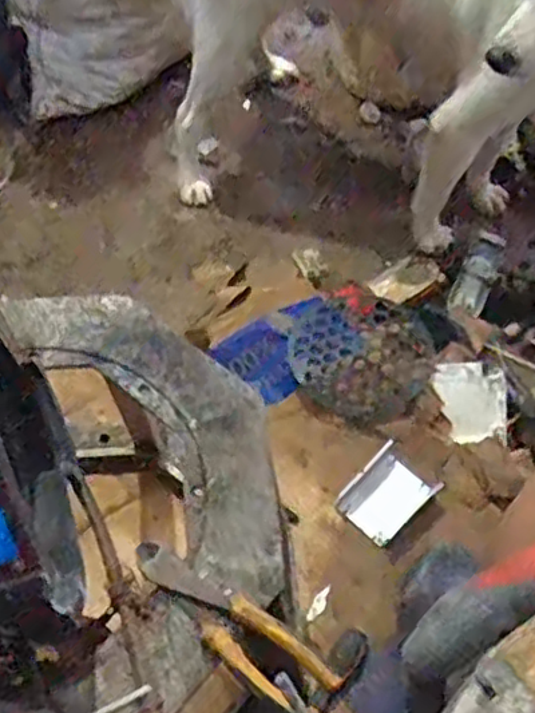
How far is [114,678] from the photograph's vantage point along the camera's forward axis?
53.8 cm

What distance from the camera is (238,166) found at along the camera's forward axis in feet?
4.380

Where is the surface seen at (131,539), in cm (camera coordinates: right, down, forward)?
(-16.7, 22.5, 94.7)

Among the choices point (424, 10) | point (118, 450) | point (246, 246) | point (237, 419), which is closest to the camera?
point (237, 419)

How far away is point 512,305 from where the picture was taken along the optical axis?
121.7 centimetres

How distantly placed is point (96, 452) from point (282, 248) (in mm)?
455

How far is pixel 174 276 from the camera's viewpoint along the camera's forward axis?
122.6 cm

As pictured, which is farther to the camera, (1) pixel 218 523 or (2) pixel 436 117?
(2) pixel 436 117

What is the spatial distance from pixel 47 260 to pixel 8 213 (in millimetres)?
115

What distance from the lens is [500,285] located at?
1201mm

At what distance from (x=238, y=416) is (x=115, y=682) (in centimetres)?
23.5

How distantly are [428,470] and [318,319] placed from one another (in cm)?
24.7

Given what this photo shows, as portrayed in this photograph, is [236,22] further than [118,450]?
Yes

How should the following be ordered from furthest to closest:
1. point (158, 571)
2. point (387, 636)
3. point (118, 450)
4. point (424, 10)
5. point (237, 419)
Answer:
point (424, 10) > point (118, 450) > point (387, 636) > point (237, 419) > point (158, 571)

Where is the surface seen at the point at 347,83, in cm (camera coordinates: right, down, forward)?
(13.4, -46.4, 141.7)

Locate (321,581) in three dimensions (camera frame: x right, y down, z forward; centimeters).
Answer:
(6.7, 27.6, 95.1)

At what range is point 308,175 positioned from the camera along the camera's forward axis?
133.6 cm

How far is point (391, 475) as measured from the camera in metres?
1.009

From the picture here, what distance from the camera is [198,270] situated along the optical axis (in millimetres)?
1184

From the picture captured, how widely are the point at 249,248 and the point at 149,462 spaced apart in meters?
0.402

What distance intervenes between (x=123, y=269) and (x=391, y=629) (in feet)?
2.219

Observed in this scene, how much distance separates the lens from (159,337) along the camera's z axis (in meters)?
0.696

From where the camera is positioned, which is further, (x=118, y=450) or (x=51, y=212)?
(x=51, y=212)
